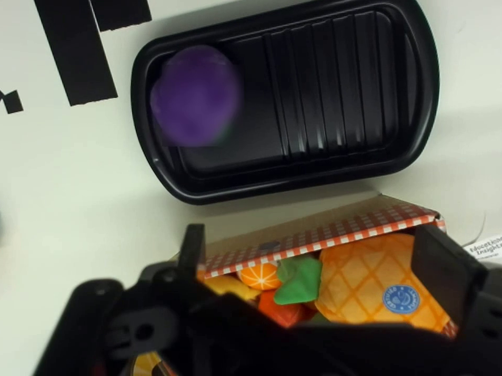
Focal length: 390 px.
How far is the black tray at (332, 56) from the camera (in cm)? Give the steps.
Actual size ≈ 25.8 cm
Edge pixels: (134, 122), (438, 73)
Size in the image = √((438 - 134)² + (122 - 73)²) = 308 px
Depth = focal length · actual size / size in the image = 390 · 25.8 / 308 = 32.7 cm
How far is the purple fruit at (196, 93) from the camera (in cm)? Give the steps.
Actual size ≈ 8.1 cm
Edge pixels: (166, 138), (223, 55)
Size in the image = √((223 - 166)² + (138 - 55)²) = 101 px
Depth = focal length · actual size / size in the image = 390 · 8.1 / 101 = 31.3 cm
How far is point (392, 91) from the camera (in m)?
0.34
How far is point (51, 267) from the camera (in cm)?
45.5
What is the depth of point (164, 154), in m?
0.37
